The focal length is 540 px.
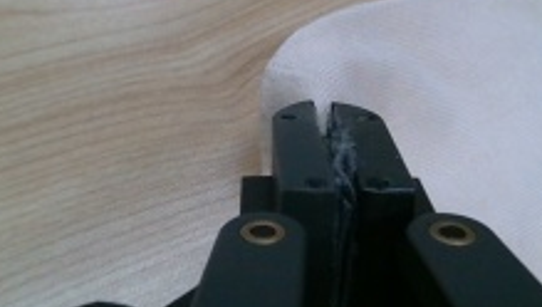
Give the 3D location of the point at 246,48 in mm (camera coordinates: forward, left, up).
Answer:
(148, 7, 29)

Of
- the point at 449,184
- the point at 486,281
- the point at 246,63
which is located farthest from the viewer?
the point at 246,63

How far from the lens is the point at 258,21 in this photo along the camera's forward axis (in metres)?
0.15

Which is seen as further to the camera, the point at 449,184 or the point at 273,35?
the point at 273,35

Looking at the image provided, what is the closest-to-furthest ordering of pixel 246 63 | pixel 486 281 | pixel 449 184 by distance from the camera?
pixel 486 281, pixel 449 184, pixel 246 63

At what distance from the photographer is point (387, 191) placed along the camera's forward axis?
0.08 meters

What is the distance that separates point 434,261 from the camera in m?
0.07

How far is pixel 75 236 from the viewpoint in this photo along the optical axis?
118 millimetres

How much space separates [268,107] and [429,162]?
38 mm

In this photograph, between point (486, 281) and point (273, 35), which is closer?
point (486, 281)

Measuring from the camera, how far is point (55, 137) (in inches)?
5.07

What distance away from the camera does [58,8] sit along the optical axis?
146mm

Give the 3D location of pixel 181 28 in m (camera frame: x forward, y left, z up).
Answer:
(0.149, 0.025, 0.035)

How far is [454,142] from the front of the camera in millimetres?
125

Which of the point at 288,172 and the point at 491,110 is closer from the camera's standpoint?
the point at 288,172

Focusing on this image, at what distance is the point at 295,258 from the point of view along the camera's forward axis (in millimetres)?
69

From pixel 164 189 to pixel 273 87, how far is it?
0.04m

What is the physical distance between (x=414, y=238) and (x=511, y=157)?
66mm

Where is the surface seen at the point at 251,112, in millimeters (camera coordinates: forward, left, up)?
(139, 5, 11)

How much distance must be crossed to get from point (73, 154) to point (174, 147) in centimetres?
2.4

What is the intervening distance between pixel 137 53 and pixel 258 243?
0.287ft

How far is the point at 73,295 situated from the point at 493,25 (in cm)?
12.6

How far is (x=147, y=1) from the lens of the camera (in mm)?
151
